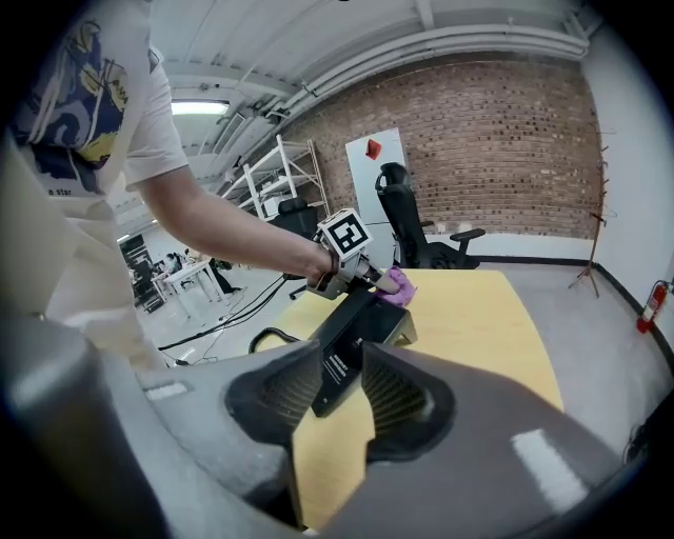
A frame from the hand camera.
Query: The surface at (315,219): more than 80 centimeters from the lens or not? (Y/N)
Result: Y.
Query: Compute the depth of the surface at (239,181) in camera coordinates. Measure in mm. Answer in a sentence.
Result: The distance between the lens and the surface at (239,181) is 2337 millimeters.
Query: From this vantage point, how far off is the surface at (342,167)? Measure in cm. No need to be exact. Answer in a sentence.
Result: The camera sees the surface at (342,167) at a depth of 201 centimeters.
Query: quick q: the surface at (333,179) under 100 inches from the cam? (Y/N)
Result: Y.
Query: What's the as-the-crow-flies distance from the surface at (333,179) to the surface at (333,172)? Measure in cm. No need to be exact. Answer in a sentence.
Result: The segment joining the surface at (333,179) and the surface at (333,172) has a length of 11 centimeters.
